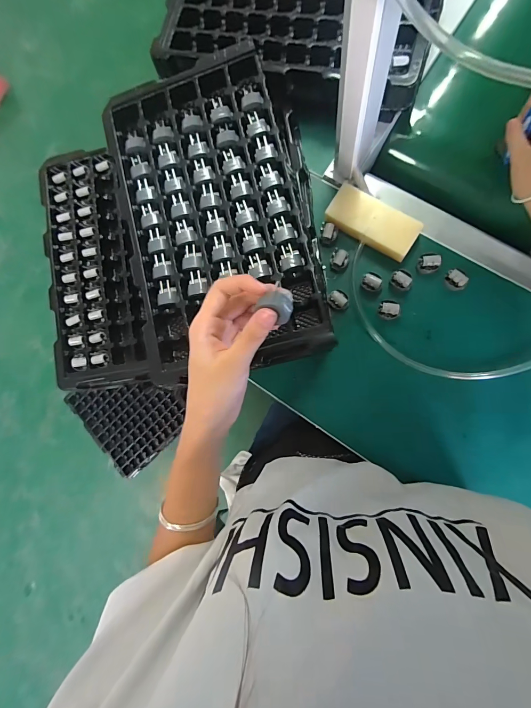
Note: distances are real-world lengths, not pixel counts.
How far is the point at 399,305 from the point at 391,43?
26.2 cm

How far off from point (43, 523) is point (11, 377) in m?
0.630

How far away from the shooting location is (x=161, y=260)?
0.386 meters

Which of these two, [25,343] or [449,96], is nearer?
[449,96]

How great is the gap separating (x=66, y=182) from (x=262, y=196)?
0.348 metres

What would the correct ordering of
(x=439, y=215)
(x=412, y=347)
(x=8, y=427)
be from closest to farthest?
1. (x=412, y=347)
2. (x=439, y=215)
3. (x=8, y=427)

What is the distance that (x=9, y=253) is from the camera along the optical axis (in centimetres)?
150.7

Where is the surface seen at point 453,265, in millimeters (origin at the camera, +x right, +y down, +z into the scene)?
(247, -117, 420)

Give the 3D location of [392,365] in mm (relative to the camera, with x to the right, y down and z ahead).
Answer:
(168, 15, 428)

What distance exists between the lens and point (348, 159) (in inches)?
16.05

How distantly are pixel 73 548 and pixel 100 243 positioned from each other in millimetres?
1476

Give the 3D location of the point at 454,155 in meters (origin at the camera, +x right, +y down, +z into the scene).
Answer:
(0.316, -0.332, 0.529)

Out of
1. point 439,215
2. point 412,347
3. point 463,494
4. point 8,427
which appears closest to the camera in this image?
point 463,494

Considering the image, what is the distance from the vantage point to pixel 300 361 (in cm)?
45.3

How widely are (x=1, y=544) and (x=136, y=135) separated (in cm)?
172.7

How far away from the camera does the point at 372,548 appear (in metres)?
0.252

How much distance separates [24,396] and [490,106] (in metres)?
1.789

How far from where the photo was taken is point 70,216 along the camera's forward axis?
0.504m

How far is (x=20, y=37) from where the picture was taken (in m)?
1.333

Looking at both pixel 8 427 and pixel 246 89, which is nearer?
pixel 246 89

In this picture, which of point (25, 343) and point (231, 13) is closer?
point (231, 13)

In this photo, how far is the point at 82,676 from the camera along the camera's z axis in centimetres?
22.3

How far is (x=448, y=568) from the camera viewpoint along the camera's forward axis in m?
0.229
